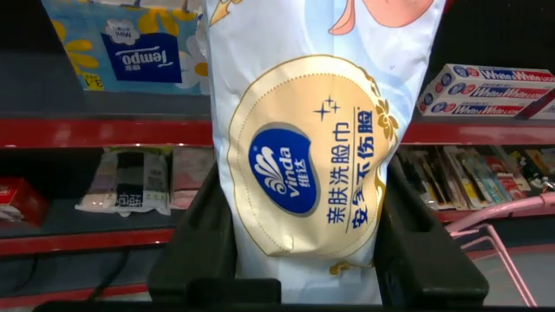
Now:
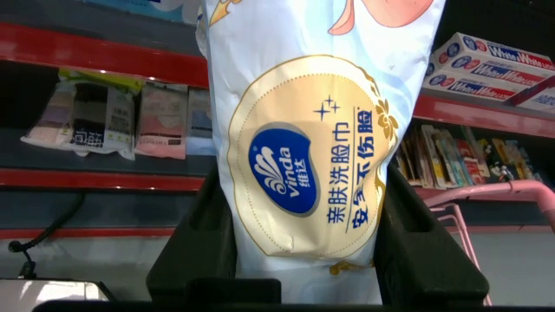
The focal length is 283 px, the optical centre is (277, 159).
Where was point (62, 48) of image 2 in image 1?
[108, 131]
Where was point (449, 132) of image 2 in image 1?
[475, 149]
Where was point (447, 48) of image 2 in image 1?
[441, 78]
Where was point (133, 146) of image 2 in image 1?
[168, 202]
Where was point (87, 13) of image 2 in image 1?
[126, 100]
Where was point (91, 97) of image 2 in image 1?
[130, 163]
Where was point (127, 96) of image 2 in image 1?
[161, 158]
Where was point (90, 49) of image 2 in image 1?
[130, 129]
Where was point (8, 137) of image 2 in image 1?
[64, 207]
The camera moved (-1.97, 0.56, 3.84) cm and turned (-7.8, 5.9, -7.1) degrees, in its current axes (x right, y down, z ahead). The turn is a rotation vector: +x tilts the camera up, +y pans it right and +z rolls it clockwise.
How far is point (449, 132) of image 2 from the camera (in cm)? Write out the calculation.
In image 1: (475, 149)
Lens distortion: small
Corrected for the turn = (475, 149) rotated by (7.8, -5.9, 7.1) degrees = (438, 134)
Parallax in x = 438 − 449 = -11 px
Pixels from centre = 438 − 277 = 161 px
Depth = (focal length × move right − pixels from centre × move ahead) ÷ parallax = (283 × (-1.97) − 161 × 3.84) ÷ (-11) = (-557.51 − 618.24) ÷ (-11) = -1175.75 ÷ (-11) = 106.9 cm
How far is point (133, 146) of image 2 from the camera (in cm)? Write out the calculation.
In image 1: (168, 202)
Lens distortion: small
Corrected for the turn = (168, 202) rotated by (7.8, -5.9, 7.1) degrees = (132, 148)
Parallax in y = 148 − 146 = 2 px, too small to triangulate
Estimated depth ≈ 67.0 cm
